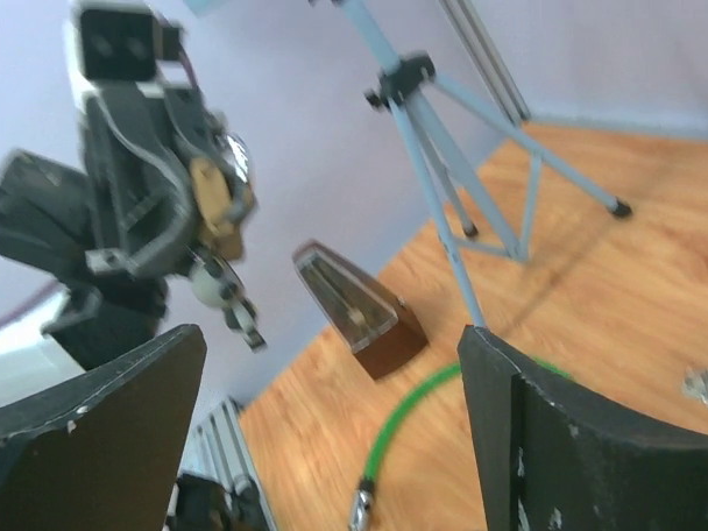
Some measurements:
What's the camera depth reading for the brown metronome?
A) 64.2cm B) 36.0cm
A
How broad is the brown metronome?
A) 8.1cm B) 4.4cm
A
What is the longest dimension of the brown metronome?
A) 6.0cm B) 35.8cm C) 10.9cm D) 19.8cm
D
I'd like the distance from the camera to the tripod.
A) 115.9cm B) 74.2cm C) 180.8cm D) 47.6cm
D
